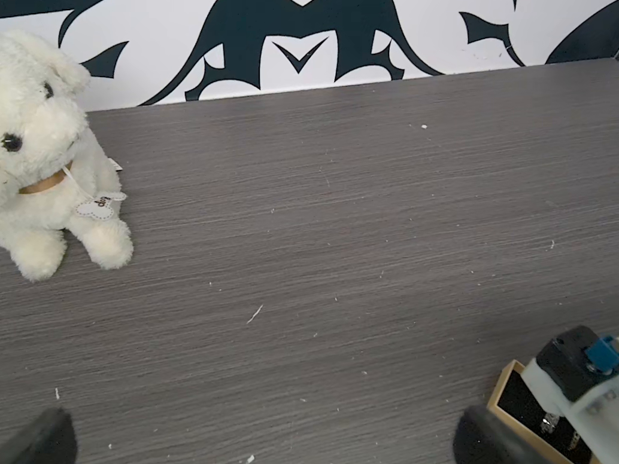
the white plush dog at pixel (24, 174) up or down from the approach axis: down
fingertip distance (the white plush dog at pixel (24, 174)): 0.297 m
